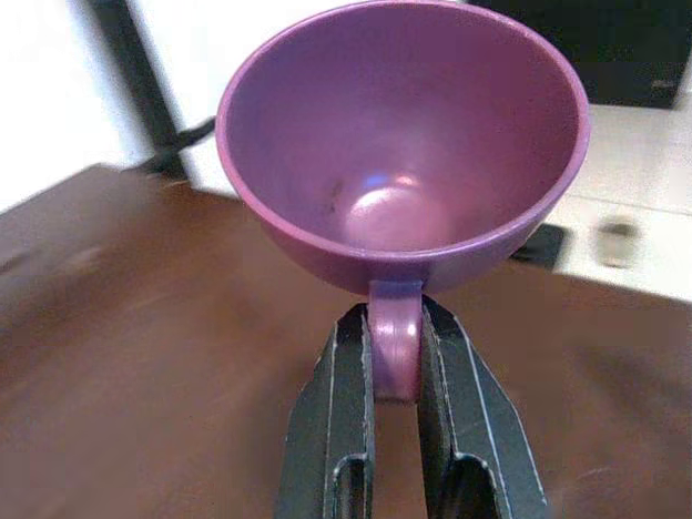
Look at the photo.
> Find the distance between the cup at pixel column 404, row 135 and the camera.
6.6in
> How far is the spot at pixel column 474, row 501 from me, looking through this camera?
2.7in
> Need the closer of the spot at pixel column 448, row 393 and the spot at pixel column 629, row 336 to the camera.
the spot at pixel column 448, row 393
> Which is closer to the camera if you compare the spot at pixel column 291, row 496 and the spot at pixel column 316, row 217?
the spot at pixel column 291, row 496
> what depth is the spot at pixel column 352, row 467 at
2.6in
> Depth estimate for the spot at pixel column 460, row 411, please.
2.8in
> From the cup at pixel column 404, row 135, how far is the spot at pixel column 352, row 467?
5.0in
